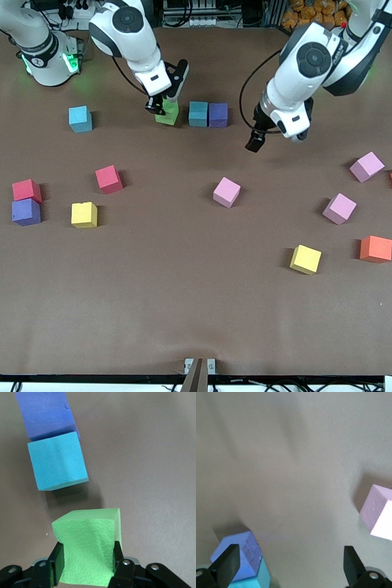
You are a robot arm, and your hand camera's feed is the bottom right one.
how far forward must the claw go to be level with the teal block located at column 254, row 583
14.3cm
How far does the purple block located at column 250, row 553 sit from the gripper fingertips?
18.4cm
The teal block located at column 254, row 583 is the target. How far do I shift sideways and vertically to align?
7.9cm left; 12.4cm down
